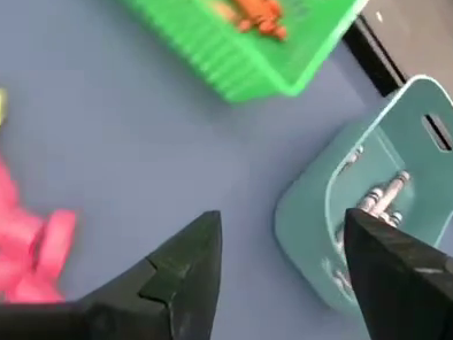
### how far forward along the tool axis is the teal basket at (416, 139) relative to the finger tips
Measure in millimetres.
Still 178 mm.

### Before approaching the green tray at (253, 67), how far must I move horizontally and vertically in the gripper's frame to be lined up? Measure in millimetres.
Move 8 mm left and 37 mm up.

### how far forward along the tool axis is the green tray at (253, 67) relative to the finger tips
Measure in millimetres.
Still 91 mm.

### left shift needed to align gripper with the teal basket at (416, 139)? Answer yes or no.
no

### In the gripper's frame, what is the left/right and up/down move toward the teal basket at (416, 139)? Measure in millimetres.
It's 117 mm right and 25 mm down.

